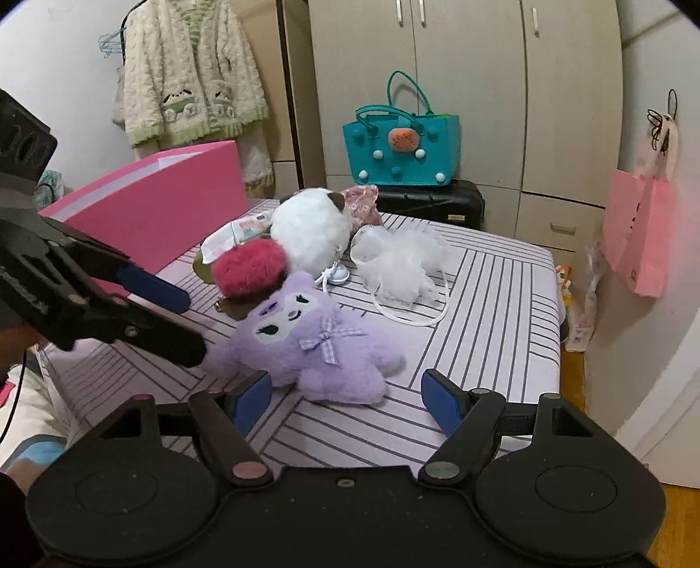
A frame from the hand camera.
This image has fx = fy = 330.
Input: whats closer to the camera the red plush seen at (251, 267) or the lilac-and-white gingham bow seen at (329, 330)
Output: lilac-and-white gingham bow
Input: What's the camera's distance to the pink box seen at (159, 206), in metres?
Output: 0.312
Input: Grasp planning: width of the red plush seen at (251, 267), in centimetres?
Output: 3.8
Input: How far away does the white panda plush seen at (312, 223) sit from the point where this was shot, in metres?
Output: 0.257
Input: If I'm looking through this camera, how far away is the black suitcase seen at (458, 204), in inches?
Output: 32.9
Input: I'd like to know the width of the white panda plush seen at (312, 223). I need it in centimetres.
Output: 6.5
